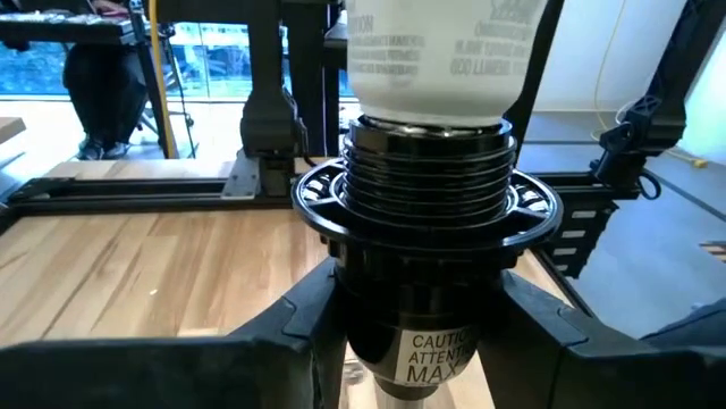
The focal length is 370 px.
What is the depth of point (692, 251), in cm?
148.0
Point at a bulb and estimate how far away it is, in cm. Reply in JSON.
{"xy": [439, 52], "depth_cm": 6.5}
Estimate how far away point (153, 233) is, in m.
0.524
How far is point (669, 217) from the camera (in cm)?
168.6
